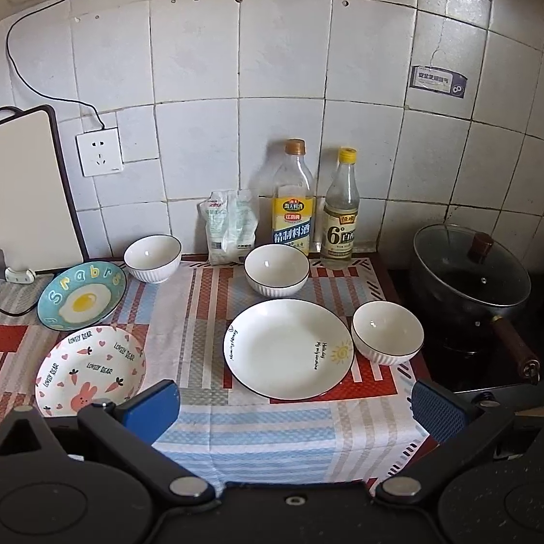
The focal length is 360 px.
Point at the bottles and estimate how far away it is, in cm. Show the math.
Location: (292, 207)
Endpoints: (273, 195), (314, 197)
Apparent size = sqrt((314 - 273)**2 + (197 - 195)**2) = 41 px
Physical size ~ 7.3 cm
Distance from the camera = focal length * physical size / apparent size = 360 * 7.3 / 41 = 64.1 cm
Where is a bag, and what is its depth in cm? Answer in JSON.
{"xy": [228, 227], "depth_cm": 69.8}
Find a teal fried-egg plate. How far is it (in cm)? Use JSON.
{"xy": [82, 294], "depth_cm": 64.6}
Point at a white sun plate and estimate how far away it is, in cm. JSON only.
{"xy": [288, 347], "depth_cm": 58.4}
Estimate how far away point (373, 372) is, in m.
0.56
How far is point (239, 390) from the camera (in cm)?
52.5
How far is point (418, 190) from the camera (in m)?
0.71
